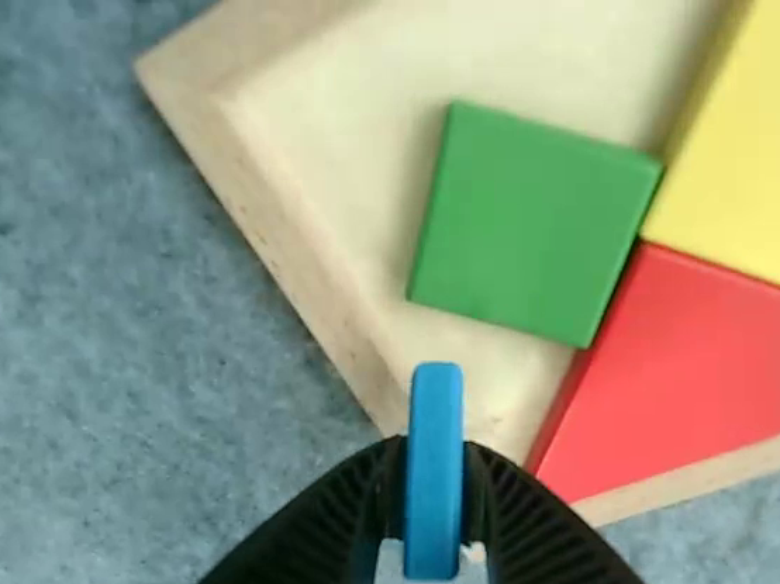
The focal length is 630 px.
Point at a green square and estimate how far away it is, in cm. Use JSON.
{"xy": [538, 207], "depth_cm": 10.4}
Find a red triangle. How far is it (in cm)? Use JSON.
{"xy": [710, 359], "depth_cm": 11.7}
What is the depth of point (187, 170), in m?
0.116
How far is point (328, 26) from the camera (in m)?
0.096
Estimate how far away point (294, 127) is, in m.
0.109
